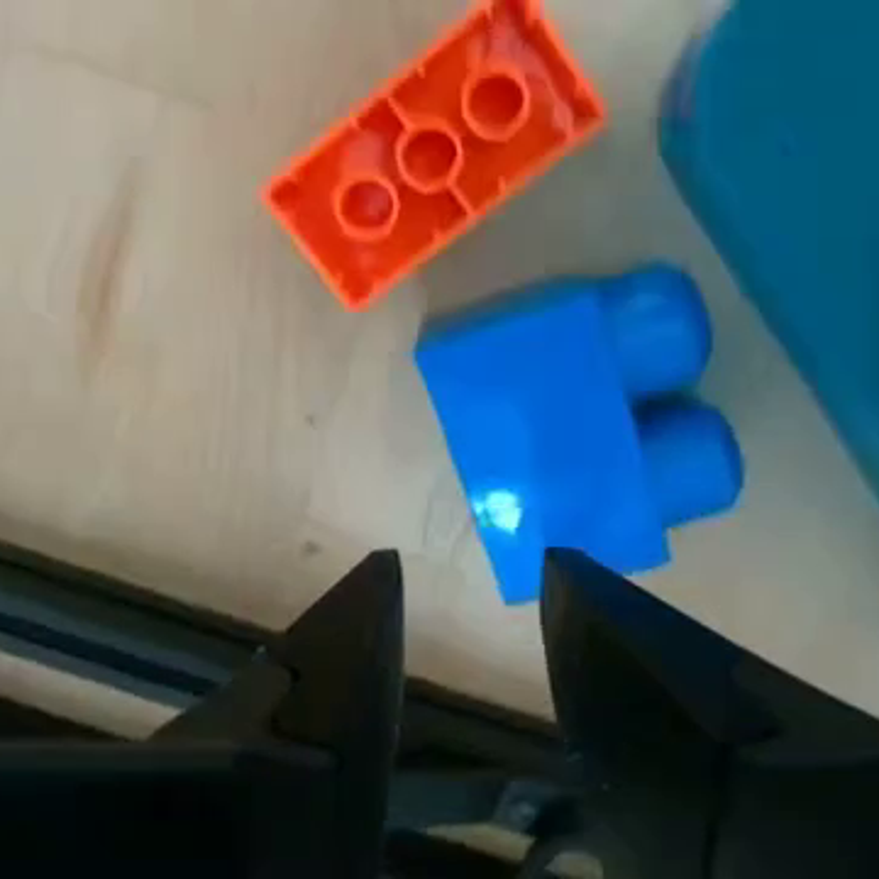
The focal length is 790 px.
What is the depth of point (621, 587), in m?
0.090
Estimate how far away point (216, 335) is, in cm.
19.7
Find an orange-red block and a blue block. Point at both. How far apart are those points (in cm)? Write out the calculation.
Orange-red block: at (489, 108), depth ≈ 15.4 cm
Blue block: at (596, 460), depth ≈ 17.1 cm
Offset across the image ≈ 7.4 cm
Depth offset = 17.1 - 15.4 = 1.7 cm
Distance = sqrt(offset across the image^2 + depth offset^2) = sqrt(7.4^2 + 1.7^2) = 7.6 cm
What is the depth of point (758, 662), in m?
0.071
